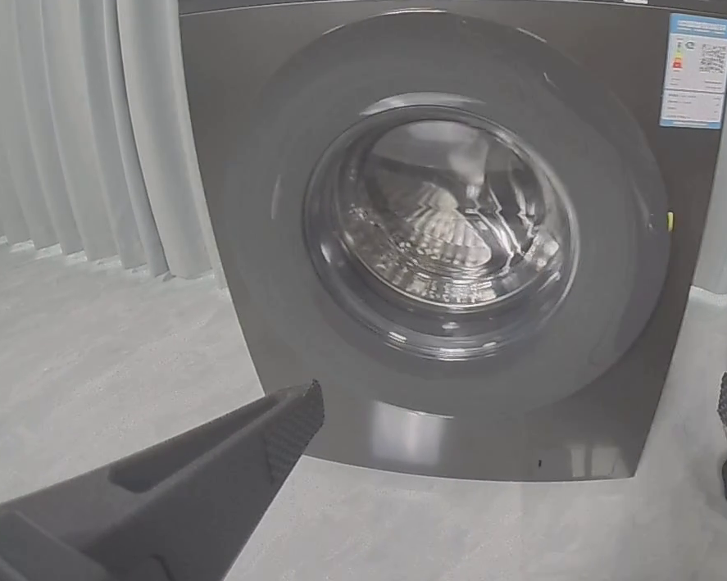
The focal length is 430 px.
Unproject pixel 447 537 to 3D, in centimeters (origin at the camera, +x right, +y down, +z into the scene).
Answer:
(10.4, 38.3, 63.5)

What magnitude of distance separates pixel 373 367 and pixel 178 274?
98.8 centimetres

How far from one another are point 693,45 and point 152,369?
118.6cm

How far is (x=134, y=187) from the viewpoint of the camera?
1.19m

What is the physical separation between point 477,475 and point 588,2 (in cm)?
68.4

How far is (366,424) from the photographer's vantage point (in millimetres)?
670

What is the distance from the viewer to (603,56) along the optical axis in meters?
0.29

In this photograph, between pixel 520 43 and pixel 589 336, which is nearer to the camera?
pixel 520 43

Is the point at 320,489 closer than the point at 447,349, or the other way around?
the point at 447,349

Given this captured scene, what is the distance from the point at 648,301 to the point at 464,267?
0.22 m

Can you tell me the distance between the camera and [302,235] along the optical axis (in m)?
0.49

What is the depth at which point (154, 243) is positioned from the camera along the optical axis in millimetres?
1299

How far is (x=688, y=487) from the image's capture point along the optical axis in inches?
22.46

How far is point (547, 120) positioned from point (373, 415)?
0.49 meters

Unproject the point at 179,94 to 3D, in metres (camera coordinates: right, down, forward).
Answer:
(-0.505, -0.470, 1.054)

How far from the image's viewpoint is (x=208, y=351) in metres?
1.08

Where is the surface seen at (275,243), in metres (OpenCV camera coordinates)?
(-0.099, -0.050, 0.498)

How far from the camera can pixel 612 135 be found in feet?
0.98

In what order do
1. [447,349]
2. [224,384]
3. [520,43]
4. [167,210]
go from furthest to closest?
[167,210] > [224,384] > [447,349] > [520,43]

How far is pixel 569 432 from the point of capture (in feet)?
1.86

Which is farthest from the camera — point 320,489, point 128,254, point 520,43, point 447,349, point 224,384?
point 128,254

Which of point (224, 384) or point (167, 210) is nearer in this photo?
point (224, 384)

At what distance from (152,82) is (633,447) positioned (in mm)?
1323
